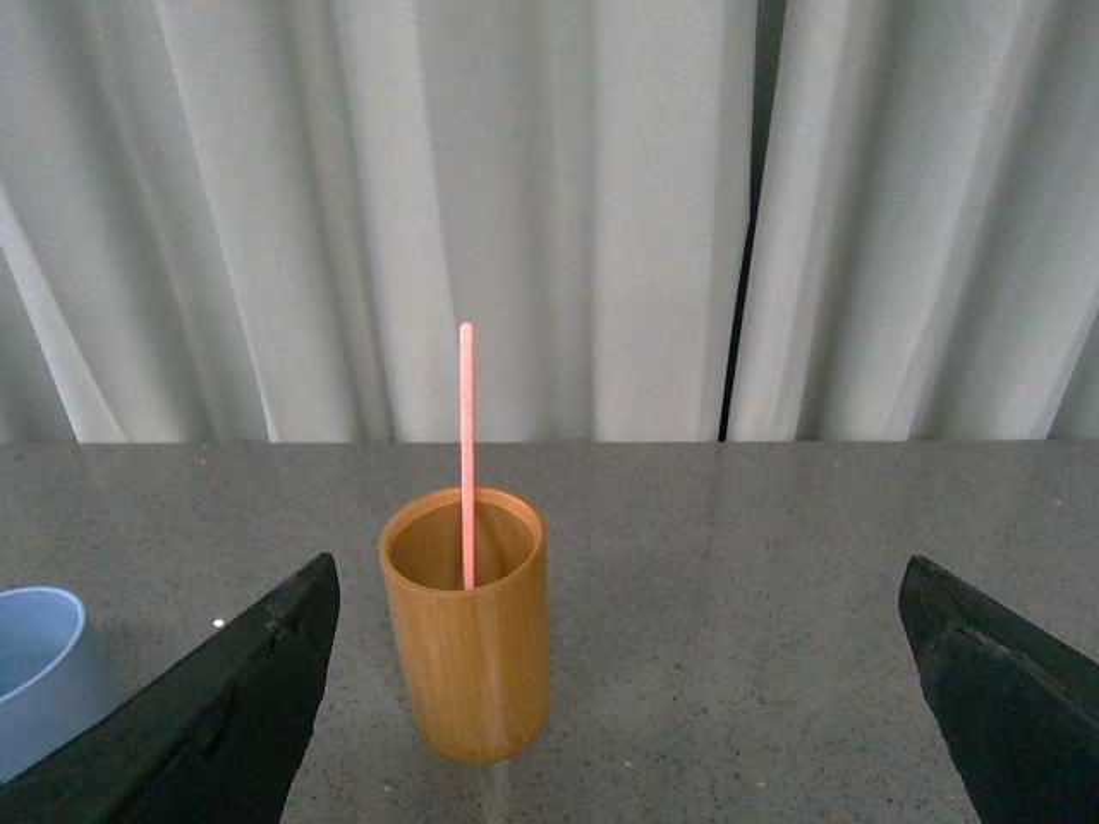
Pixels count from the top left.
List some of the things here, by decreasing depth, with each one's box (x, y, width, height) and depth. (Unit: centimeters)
pink stick: [460, 323, 16, 268]; 36.0 cm
orange cup: [379, 488, 171, 276]; 32.5 cm
light blue cup: [0, 587, 122, 196]; 30.2 cm

